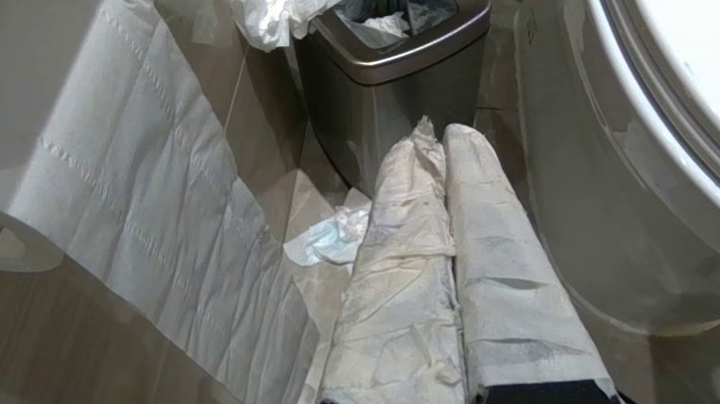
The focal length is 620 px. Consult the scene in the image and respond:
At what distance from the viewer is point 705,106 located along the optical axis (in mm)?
355

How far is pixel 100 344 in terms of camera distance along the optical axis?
0.395m

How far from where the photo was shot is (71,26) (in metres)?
0.200

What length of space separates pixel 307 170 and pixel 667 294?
1.663 ft

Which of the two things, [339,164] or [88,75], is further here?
[339,164]

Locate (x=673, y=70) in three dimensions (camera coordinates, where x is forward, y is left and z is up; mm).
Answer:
(372, -196, 82)

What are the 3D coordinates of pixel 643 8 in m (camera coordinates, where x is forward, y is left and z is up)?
(0.391, -0.186, 0.127)

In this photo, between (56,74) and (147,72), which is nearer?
(56,74)

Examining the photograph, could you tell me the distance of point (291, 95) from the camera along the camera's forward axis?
0.837m

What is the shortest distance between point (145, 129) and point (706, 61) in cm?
32.7

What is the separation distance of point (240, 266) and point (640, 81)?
285 mm

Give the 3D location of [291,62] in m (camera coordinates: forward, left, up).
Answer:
(0.815, 0.090, 0.185)

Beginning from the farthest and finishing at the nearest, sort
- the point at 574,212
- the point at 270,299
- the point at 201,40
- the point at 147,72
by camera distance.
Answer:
the point at 574,212
the point at 201,40
the point at 270,299
the point at 147,72

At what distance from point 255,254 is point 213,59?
248 mm

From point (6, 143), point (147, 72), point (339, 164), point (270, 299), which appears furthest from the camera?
point (339, 164)

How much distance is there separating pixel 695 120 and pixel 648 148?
4.1cm

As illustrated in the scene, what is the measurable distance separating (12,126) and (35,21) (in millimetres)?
38

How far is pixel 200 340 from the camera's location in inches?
12.35

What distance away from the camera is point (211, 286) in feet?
1.050

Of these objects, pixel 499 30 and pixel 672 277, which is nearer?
pixel 672 277

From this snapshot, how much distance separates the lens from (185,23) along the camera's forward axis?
1.589ft

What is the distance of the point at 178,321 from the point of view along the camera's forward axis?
284mm

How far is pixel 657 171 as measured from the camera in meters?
0.398
